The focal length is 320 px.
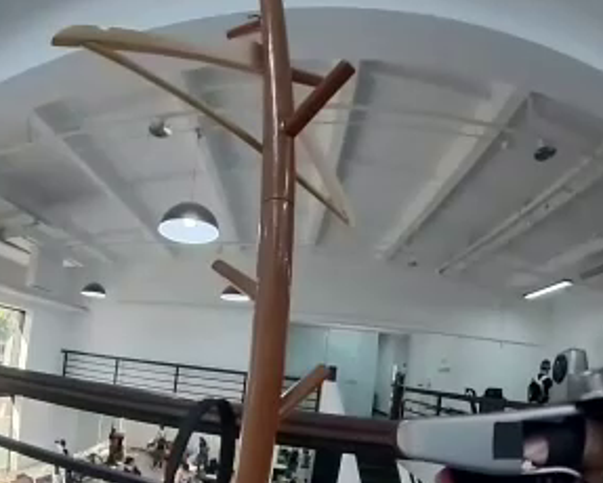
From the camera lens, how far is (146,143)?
3.409 m

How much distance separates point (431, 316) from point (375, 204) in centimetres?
261.7

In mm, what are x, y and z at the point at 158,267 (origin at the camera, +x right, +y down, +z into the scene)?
(-2643, 409, 5686)

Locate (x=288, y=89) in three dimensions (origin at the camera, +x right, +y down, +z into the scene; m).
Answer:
(-0.006, -0.174, 0.383)

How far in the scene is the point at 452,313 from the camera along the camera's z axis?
6458 mm

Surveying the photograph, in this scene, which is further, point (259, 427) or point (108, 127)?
point (108, 127)

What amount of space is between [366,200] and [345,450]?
4.757 metres

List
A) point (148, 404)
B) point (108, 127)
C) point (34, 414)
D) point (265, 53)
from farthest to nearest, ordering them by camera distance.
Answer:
1. point (34, 414)
2. point (108, 127)
3. point (148, 404)
4. point (265, 53)

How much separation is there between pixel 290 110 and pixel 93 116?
3405mm

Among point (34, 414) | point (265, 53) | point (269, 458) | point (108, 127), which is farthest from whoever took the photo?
point (34, 414)

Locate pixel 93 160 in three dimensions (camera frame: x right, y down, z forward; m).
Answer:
(-2.301, -1.112, 3.306)

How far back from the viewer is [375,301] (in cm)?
631.7

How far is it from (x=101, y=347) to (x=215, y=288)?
8.486 ft

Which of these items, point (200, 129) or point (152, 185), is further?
point (152, 185)

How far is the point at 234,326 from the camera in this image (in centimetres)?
559.8

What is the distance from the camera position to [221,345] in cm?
543.8

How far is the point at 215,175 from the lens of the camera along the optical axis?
4094 millimetres

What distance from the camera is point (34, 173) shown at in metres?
3.149

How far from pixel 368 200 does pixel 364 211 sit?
28.7 cm

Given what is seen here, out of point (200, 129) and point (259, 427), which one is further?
point (200, 129)

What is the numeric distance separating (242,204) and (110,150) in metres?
2.121

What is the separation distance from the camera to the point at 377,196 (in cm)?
507.6

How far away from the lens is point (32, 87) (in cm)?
105.6
